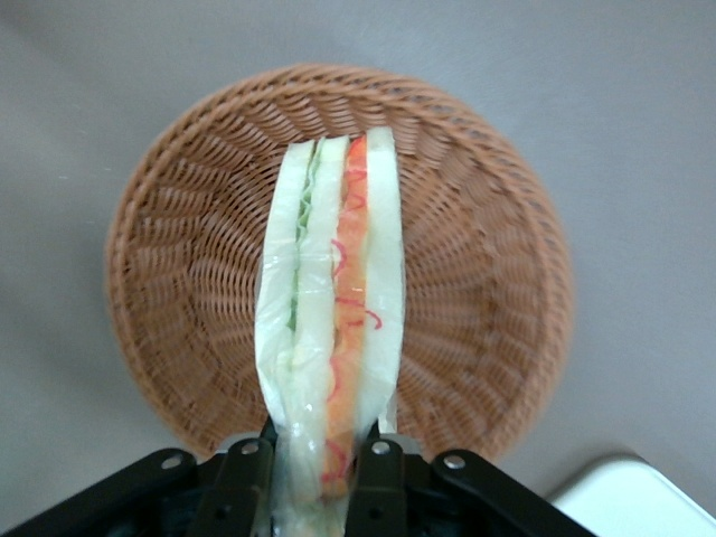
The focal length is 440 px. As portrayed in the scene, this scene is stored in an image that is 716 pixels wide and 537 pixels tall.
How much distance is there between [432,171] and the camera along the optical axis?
28.1 centimetres

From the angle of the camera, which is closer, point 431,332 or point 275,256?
point 275,256

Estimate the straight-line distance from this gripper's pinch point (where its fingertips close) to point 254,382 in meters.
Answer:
0.188

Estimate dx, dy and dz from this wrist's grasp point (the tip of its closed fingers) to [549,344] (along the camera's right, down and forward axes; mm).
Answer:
(125, -11, 94)

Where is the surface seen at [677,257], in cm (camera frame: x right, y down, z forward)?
(21.6, -1.1, 29.5)

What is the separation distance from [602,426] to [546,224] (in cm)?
19.4

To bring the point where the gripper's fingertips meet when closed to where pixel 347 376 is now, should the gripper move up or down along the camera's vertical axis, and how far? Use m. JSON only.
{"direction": "up", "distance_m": 0.021}

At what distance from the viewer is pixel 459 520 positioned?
0.104 m

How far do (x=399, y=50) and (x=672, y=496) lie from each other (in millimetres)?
394

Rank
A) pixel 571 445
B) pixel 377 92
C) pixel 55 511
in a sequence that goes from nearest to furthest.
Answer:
pixel 55 511 → pixel 377 92 → pixel 571 445

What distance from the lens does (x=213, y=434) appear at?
31.5 centimetres

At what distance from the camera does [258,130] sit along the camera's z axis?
26.6cm

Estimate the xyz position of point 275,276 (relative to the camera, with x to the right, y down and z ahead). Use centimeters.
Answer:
(-2.9, 0.1, 14.6)

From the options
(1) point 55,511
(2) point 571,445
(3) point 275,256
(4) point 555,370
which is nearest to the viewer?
(1) point 55,511

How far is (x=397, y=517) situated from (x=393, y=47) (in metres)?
0.271

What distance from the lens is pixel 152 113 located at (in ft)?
0.983

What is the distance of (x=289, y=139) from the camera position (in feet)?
0.915

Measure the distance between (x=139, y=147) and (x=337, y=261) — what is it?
0.237m

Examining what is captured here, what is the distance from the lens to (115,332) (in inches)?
11.30

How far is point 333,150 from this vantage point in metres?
0.170

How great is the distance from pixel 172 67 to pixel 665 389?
0.420 m

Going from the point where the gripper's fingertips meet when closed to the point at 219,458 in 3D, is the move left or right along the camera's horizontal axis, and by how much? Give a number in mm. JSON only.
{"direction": "left", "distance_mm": 27}

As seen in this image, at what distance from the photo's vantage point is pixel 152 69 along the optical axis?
0.292 metres

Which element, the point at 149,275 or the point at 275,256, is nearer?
the point at 275,256

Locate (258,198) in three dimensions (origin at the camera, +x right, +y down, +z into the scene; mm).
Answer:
(-70, -52, 295)

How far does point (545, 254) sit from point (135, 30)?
297mm

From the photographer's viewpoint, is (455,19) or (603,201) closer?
(455,19)
